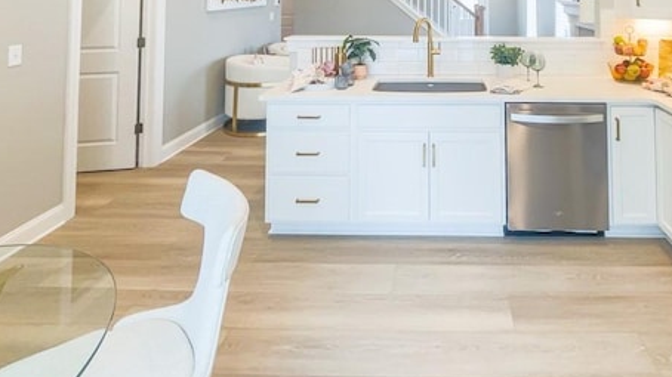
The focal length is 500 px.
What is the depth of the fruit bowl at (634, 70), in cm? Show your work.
Edge pixels: (610, 72), (653, 68)
Physical size ≈ 30.4 cm
Size in the image = √((653 - 610)² + (72 - 68)²) = 43 px
Depth = focal length · physical size / size in the image = 500 · 30.4 / 43 = 353.5 cm
